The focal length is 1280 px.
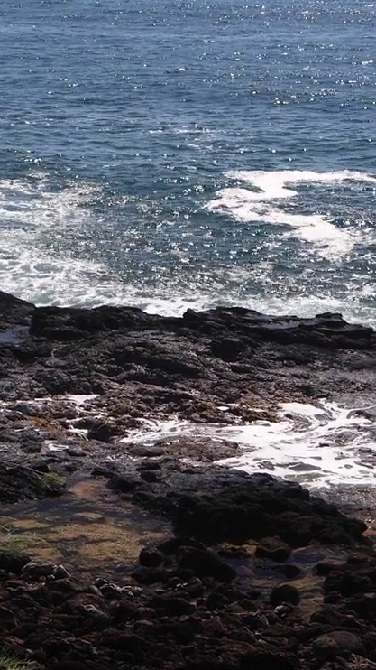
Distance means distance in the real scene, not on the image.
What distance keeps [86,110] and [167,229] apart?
2364cm

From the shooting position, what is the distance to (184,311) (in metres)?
36.1

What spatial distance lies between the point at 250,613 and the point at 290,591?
3.01 feet

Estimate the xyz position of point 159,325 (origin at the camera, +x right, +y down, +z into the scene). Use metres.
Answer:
(-0.72, -0.24, 32.19)

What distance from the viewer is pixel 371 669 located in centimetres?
1764

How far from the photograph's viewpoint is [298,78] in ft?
261

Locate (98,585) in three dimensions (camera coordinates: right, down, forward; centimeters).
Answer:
(-138, 387, 1994)

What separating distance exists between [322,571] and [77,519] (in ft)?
14.6

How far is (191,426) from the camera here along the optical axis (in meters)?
27.4

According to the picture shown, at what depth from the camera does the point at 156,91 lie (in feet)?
238

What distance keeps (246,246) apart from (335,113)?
91.3ft

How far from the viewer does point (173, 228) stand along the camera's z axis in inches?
1758

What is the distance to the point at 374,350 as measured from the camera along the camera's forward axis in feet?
106

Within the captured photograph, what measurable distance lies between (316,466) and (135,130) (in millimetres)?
37888

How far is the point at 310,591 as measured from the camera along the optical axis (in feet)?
67.0

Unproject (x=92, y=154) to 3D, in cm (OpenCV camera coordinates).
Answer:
(-416, -785, 5571)

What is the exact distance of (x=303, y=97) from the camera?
239ft

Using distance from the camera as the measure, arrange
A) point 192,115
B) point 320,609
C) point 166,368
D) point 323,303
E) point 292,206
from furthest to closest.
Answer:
point 192,115 > point 292,206 > point 323,303 > point 166,368 > point 320,609

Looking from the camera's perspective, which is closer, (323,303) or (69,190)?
(323,303)

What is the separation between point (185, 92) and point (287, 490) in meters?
51.6

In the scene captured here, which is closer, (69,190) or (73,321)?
(73,321)

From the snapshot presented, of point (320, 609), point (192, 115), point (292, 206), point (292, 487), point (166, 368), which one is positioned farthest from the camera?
point (192, 115)

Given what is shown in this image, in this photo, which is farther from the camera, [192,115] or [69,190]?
[192,115]
